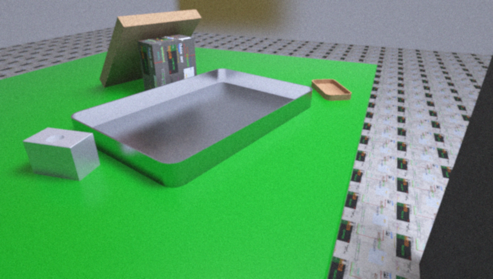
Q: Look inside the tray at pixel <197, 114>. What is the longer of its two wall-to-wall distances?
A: 346 mm.
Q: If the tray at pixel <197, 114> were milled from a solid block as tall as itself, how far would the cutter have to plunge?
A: 31 mm.
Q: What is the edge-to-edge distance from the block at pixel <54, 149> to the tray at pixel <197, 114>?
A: 19 mm.
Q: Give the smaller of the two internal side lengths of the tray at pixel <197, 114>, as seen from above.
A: 233 mm.
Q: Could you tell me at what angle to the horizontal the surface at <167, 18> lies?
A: 43 degrees.
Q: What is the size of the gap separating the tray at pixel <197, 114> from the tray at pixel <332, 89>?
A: 44 mm.
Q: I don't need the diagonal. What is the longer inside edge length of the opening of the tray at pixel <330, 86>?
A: 100 mm.
